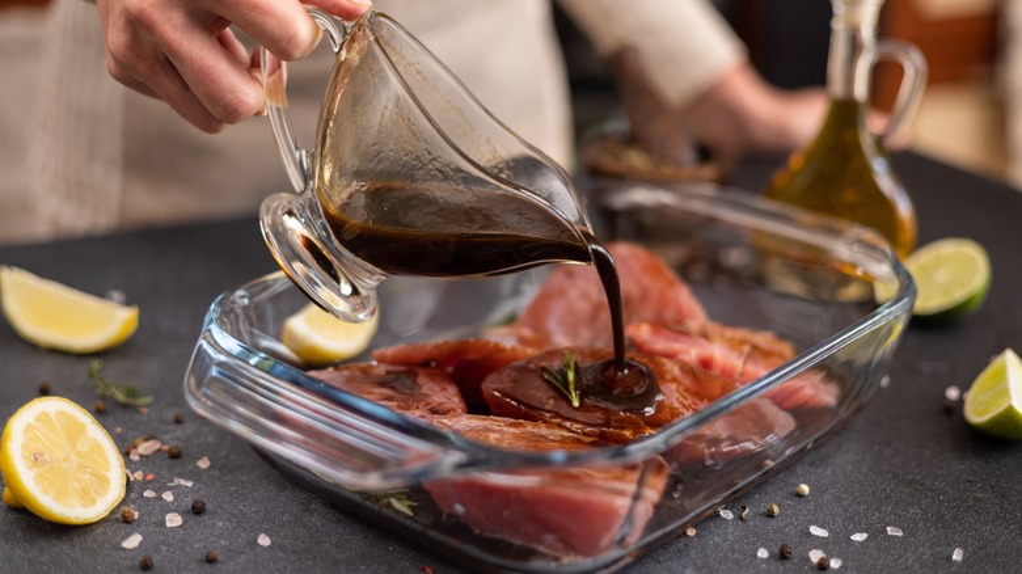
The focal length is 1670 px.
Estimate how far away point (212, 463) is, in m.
0.764
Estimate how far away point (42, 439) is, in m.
0.723
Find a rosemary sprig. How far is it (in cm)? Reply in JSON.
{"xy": [115, 388], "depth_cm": 82.3}
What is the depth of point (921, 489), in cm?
75.1
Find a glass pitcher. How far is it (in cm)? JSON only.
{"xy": [408, 178], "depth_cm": 72.3}
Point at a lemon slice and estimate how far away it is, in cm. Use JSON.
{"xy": [326, 336], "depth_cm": 82.1}
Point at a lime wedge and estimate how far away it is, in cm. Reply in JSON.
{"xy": [949, 278], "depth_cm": 92.3}
